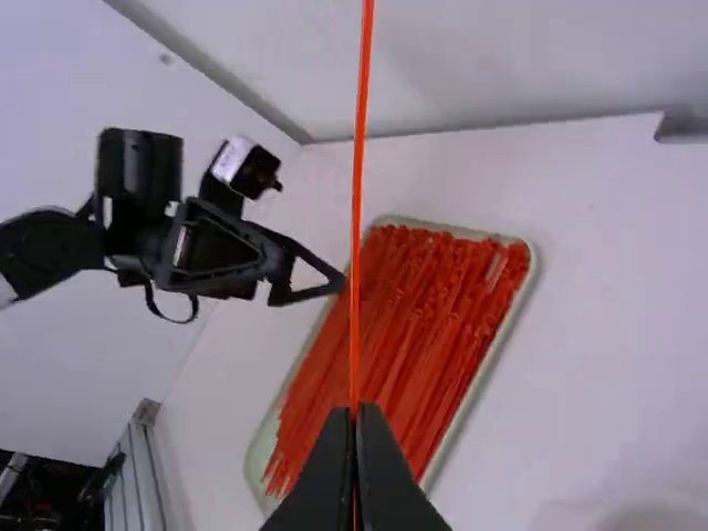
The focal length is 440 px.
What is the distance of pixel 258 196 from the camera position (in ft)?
1.203

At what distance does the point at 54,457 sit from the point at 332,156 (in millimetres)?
769

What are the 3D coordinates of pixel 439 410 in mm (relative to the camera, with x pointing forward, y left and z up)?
(361, -70, -117)

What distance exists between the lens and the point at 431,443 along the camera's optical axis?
35.2 cm

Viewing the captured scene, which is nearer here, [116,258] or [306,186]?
[116,258]

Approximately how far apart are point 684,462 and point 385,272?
0.323m

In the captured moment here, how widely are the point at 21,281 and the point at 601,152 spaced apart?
483mm

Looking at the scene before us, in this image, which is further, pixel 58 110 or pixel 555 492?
pixel 58 110

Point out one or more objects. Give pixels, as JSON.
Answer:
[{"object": "strand", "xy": [357, 199]}]

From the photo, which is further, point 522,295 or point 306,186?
point 306,186

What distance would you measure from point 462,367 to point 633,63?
0.285 metres

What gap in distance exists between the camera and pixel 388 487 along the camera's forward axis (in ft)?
0.198

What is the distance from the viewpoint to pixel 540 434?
0.308 m

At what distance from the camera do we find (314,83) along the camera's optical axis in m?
0.690

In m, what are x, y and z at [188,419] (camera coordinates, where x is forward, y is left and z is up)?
(0.751, 0.290, -0.260)

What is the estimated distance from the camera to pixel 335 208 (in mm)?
701

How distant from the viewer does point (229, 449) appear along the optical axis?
608 mm

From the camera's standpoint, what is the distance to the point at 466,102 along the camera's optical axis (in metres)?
0.524
